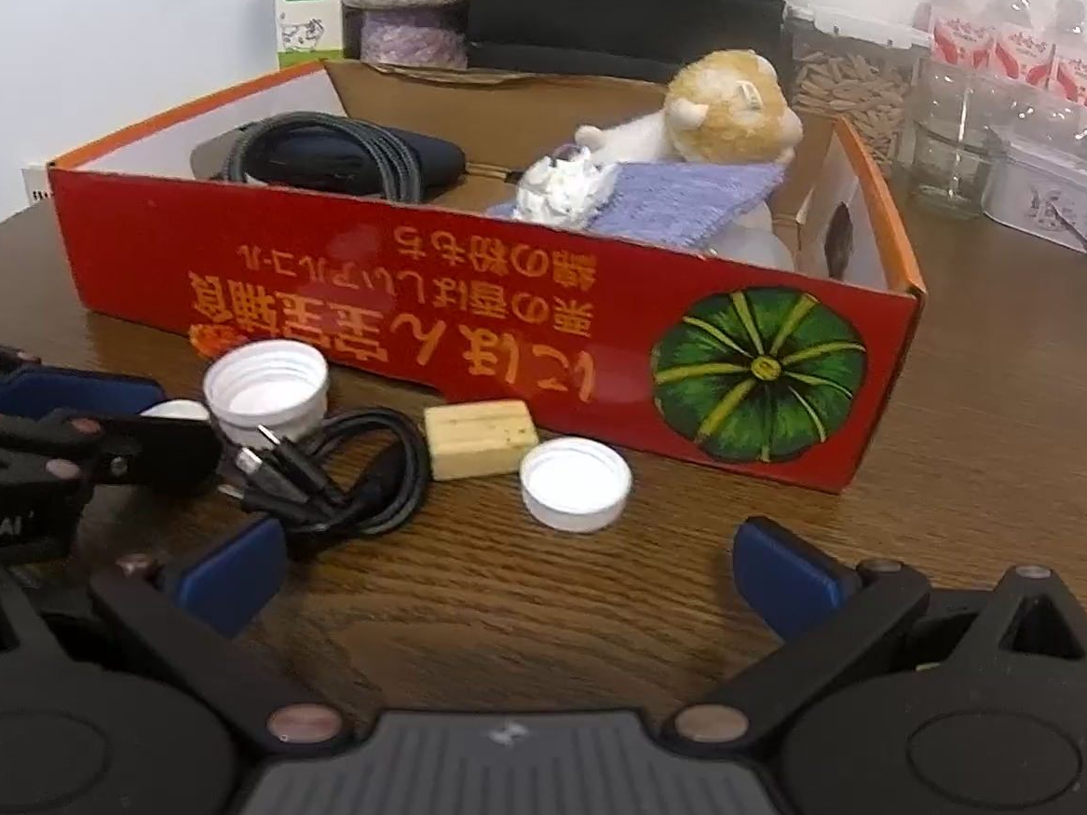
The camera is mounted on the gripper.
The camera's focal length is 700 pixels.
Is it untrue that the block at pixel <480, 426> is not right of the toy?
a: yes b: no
b
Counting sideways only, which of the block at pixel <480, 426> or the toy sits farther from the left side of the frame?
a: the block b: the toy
b
